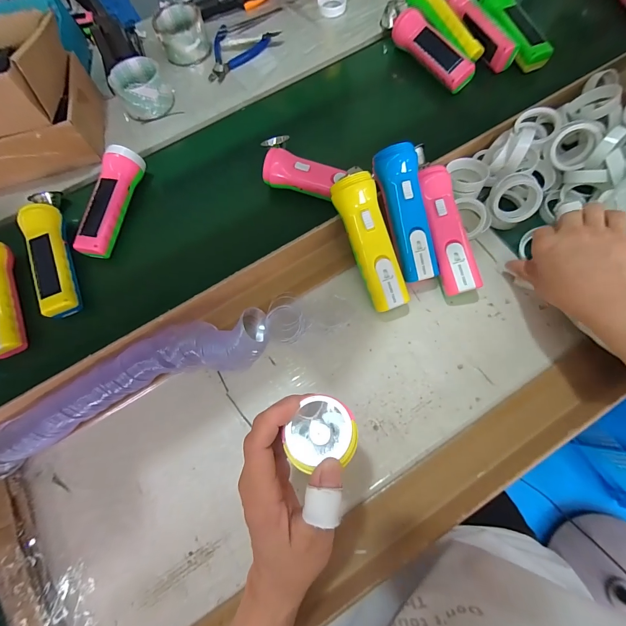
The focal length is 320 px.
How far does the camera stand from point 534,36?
0.510m

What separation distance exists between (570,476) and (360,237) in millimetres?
1092

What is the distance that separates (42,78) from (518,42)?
70.8 cm

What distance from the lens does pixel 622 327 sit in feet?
0.874

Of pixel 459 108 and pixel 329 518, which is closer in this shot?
pixel 329 518

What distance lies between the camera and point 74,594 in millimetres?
320

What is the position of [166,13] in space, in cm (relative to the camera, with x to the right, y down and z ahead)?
(-26.7, -54.5, 57.6)

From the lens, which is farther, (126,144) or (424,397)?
(126,144)

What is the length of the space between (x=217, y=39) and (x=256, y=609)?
82.5 centimetres

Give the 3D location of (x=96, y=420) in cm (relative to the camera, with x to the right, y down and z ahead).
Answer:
(-24.9, 12.4, 36.4)

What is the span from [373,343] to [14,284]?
497 mm

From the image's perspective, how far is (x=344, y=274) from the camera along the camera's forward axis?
420 millimetres

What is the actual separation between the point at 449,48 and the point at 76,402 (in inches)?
28.61

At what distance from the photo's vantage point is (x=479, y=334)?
38.4 cm

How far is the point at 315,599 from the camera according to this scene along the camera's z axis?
0.301m

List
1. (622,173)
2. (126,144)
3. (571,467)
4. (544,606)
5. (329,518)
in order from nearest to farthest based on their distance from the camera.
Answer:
1. (329,518)
2. (544,606)
3. (622,173)
4. (126,144)
5. (571,467)

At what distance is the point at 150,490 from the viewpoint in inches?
13.49

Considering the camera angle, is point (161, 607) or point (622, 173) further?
point (622, 173)

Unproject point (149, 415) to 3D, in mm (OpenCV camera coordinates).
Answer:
(-187, 117, 363)

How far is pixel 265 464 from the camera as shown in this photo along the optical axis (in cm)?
20.3

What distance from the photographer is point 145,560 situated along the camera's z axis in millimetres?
328

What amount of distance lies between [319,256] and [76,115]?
429mm

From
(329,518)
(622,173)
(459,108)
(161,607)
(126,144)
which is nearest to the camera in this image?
(329,518)
